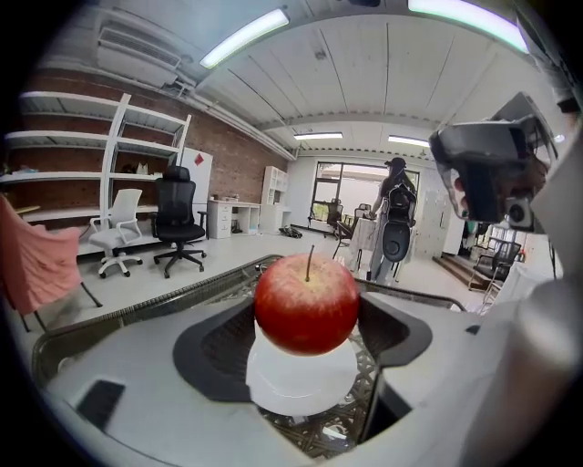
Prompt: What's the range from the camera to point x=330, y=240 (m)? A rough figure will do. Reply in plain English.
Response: The z-distance from the camera to point x=330, y=240 is 3.6 metres.

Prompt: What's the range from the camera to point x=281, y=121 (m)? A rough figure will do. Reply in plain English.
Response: The z-distance from the camera to point x=281, y=121 is 2.4 metres.

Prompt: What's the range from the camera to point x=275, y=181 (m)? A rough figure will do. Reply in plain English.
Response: The z-distance from the camera to point x=275, y=181 is 3.9 metres.

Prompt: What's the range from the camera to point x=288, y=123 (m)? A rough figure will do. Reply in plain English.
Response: The z-distance from the camera to point x=288, y=123 is 2.5 metres.

